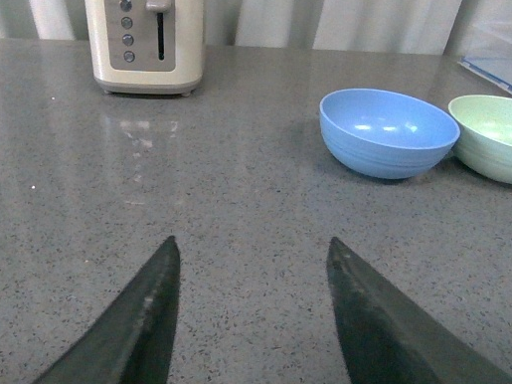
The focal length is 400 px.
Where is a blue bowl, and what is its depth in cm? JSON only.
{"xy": [389, 135], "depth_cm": 43.9}
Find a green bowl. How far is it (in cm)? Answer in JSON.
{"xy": [493, 145], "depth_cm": 36.5}
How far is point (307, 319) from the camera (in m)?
0.258
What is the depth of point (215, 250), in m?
0.308
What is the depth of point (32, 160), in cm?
40.7
